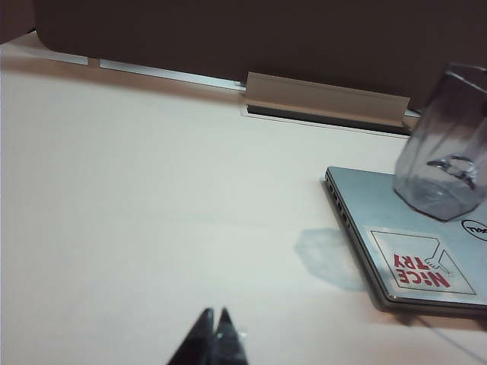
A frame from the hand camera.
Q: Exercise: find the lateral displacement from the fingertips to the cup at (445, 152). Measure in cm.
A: Right: 14.6 centimeters.
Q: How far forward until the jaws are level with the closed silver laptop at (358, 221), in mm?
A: Approx. 246 millimeters.
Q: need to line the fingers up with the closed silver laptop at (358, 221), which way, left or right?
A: Right.
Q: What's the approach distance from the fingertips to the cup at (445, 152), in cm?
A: Approx. 16.3 centimeters.
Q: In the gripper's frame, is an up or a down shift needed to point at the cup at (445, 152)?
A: Down.
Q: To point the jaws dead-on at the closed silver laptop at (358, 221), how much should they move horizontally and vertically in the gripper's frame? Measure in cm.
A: Right: 12.4 centimeters, down: 14.0 centimeters.
